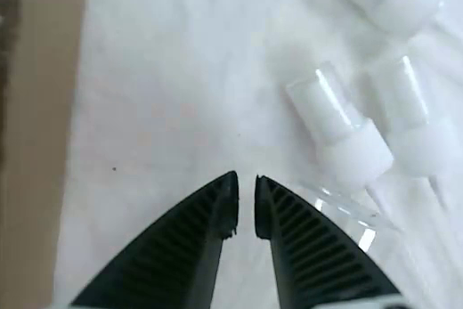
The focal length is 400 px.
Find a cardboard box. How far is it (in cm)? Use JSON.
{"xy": [43, 66], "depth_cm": 14.5}
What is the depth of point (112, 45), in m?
0.147
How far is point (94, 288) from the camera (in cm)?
8.7
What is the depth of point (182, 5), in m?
0.150
